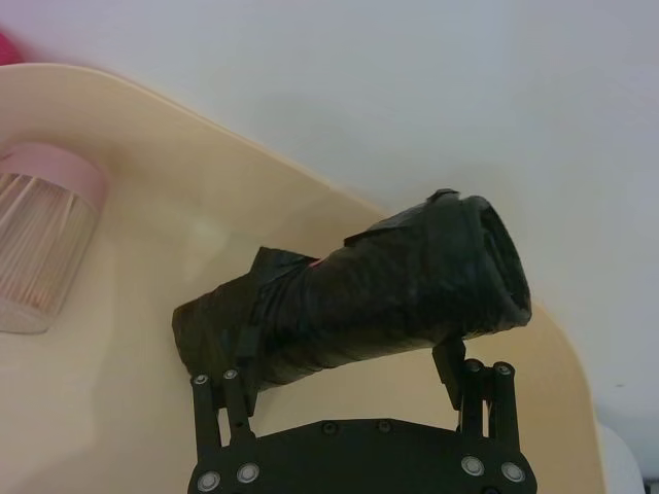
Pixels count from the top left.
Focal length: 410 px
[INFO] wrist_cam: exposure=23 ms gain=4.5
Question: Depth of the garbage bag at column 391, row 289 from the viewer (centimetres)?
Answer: 14.1 centimeters.

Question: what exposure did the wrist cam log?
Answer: 23 ms

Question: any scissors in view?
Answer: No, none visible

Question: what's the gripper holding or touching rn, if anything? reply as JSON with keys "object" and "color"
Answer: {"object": "rolled-up plastic-looking bundle", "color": "black"}

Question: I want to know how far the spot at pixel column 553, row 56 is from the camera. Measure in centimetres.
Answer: 14.5 centimeters.

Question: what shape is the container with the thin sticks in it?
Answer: It's roughly a cylinder.

